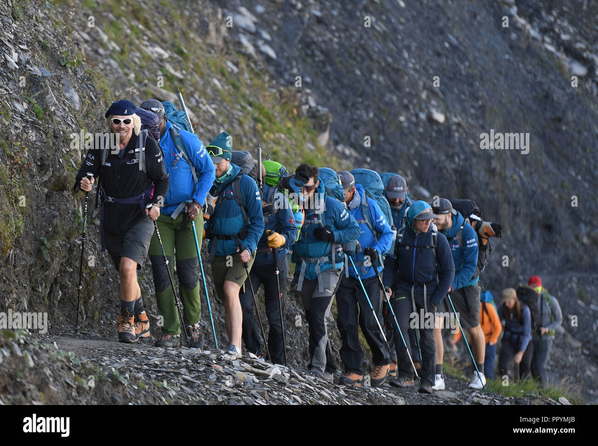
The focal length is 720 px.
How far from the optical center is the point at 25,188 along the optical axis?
327 inches

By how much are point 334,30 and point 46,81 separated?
16.1 m

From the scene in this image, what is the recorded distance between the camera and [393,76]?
81.0ft

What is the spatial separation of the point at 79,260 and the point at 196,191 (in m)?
2.25

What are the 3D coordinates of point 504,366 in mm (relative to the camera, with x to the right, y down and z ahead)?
(3974, 2768, 13945)

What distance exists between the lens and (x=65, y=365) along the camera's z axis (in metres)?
5.48

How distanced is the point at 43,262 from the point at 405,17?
69.8 feet

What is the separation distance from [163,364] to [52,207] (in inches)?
117

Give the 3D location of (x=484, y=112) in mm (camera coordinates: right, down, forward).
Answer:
(6879, -4119, 26781)

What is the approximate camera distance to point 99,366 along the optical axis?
6133mm

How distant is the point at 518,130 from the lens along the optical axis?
28.2 metres

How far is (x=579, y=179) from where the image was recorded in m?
28.5

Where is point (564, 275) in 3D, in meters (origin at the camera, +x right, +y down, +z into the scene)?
(9.81, 1.94, 26.66)

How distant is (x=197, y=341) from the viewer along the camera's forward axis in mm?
8133

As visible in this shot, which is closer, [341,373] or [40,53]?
[40,53]

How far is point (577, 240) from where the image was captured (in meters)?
27.5

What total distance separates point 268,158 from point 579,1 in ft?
89.4

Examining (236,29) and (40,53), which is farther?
(236,29)

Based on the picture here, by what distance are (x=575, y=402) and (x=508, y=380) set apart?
1.15 m

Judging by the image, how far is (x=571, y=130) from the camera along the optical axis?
29.1 meters
